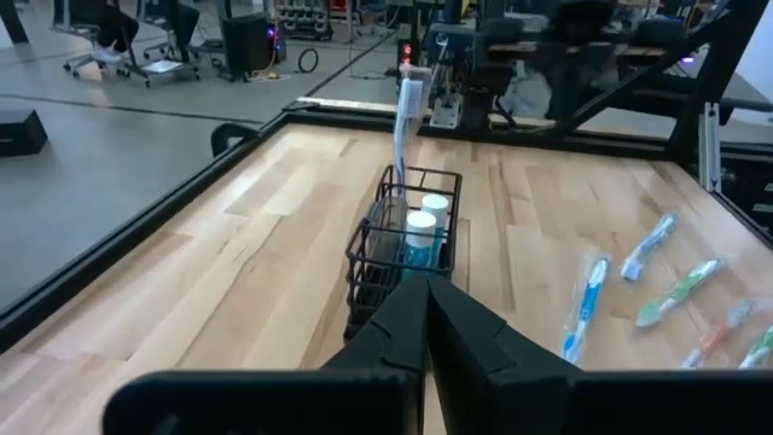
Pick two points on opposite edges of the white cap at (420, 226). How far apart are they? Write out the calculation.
Physical size ≈ 2.8 cm
Edge pixels: (420, 212), (420, 247)
Size in pixels = 247 − 212 = 35 px
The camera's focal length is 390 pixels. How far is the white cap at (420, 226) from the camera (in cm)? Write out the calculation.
Distance = focal length × physical size / size in pixels = 390 × 2.8 / 35 = 31.2 cm
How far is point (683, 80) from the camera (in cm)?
62.9
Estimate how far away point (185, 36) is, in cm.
341.4
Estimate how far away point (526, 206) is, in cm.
52.9
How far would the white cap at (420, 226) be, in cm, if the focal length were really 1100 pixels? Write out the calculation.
Distance = focal length × physical size / size in pixels = 1100 × 2.8 / 35 = 88.0 cm
